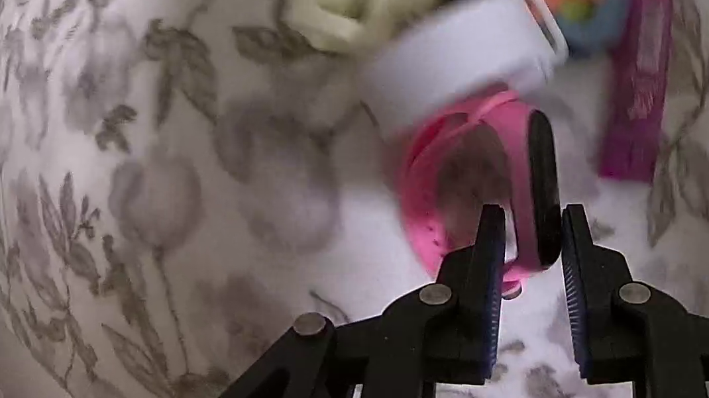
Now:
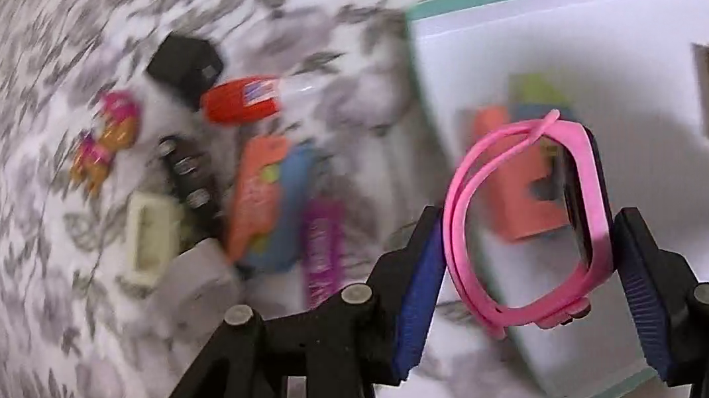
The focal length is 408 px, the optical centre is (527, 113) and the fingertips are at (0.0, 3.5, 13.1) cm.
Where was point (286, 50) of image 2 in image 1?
out of view
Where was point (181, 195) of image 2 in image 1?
out of view
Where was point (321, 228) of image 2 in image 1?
[657, 14]
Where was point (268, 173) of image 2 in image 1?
out of view
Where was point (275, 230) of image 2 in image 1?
out of view
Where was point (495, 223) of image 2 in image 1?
out of view
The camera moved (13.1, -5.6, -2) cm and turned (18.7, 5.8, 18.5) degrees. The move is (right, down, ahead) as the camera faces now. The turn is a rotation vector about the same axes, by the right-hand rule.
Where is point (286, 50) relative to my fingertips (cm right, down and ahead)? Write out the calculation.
Match in image 1: out of view, so can't triangulate
Depth by eye ~ 23.5 cm
Right of the camera ~ -16.1 cm
Down from the camera ~ -4.2 cm
From the fingertips = (right, down, depth) - fingertips = (-16.1, -4.2, 23.5) - (0.0, 3.5, 13.1) = (-16.1, -7.7, 10.4) cm
Between the fingers? no
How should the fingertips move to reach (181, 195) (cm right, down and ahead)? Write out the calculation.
Match in image 1: out of view, so can't triangulate
Depth by eye ~ 15.3 cm
Right of the camera ~ -18.2 cm
Down from the camera ~ 4.3 cm
From the fingertips = (right, down, depth) - fingertips = (-18.2, 4.3, 15.3) - (0.0, 3.5, 13.1) = (-18.2, 0.8, 2.2) cm
Between the fingers? no
